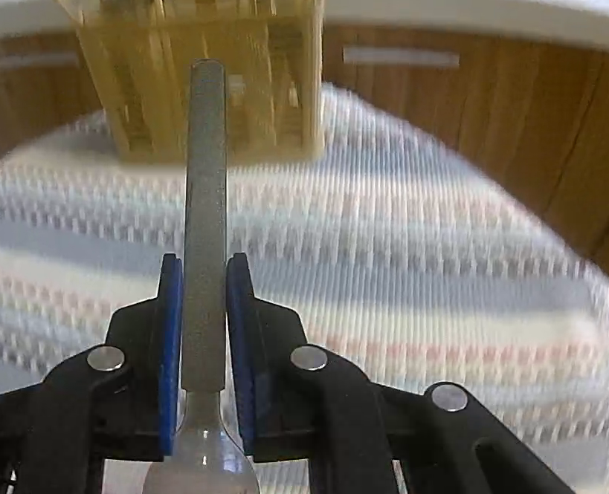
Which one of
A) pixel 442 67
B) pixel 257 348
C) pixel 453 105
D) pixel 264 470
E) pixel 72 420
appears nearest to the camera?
pixel 72 420

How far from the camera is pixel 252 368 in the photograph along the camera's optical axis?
0.086 meters

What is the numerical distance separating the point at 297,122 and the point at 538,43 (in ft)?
1.173

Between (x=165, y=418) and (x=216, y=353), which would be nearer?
(x=165, y=418)

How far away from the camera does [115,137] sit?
366mm

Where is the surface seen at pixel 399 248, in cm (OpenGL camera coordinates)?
(7.0, -0.3, -33.5)

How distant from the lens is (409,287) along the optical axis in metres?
0.315

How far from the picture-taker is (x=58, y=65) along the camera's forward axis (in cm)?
50.5

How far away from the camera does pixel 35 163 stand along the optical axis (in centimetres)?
39.0

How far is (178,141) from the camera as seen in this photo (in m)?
0.364

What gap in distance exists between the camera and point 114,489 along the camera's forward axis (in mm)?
223

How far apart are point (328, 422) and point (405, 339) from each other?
23.1cm

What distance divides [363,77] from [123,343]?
1.646 feet

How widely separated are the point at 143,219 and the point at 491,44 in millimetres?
441

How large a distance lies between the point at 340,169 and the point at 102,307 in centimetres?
22.0

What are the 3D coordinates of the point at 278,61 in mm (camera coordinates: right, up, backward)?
(-16, 132, -309)

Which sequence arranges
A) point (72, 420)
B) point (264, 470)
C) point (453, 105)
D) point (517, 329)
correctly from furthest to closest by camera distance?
point (453, 105), point (517, 329), point (264, 470), point (72, 420)

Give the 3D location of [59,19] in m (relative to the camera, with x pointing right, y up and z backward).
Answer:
(-0.290, 0.271, -0.444)

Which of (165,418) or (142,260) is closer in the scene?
(165,418)

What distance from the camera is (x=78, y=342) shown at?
28.0cm

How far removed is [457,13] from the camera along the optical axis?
0.444 m

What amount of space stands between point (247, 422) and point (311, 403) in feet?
0.039

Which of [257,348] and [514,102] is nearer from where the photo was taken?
[257,348]
